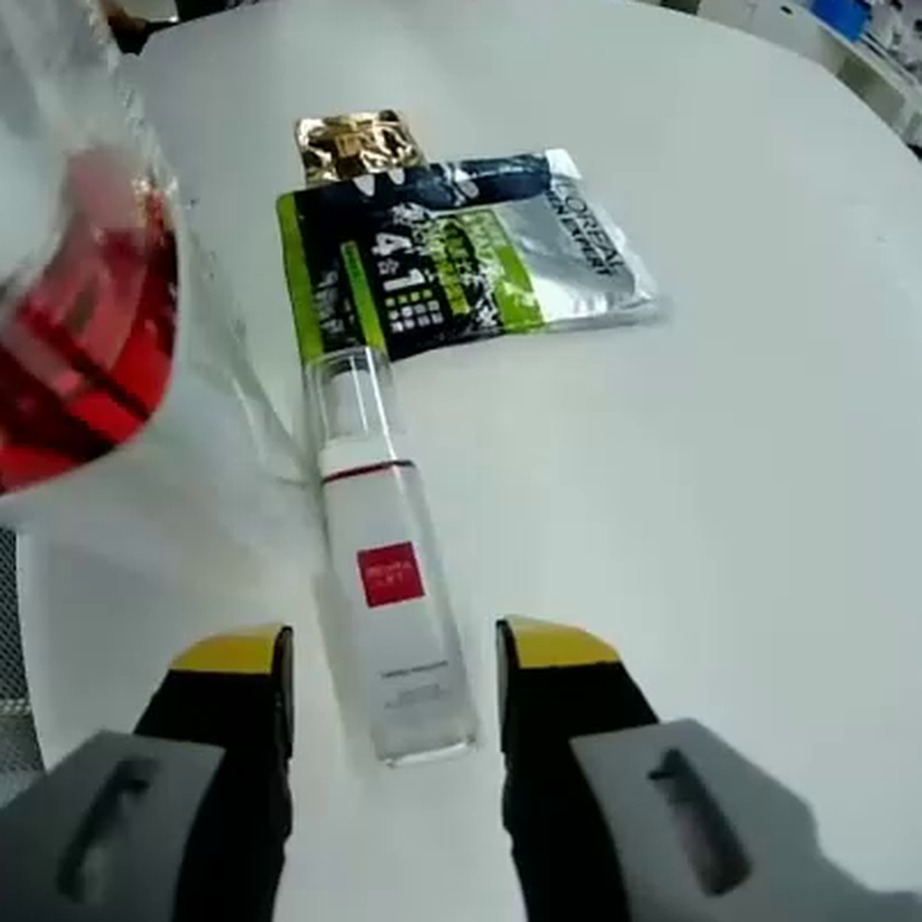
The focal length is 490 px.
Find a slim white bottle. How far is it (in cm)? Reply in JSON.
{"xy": [398, 628], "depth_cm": 11.2}
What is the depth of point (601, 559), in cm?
14.5
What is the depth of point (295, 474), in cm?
16.0
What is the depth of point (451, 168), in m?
0.224
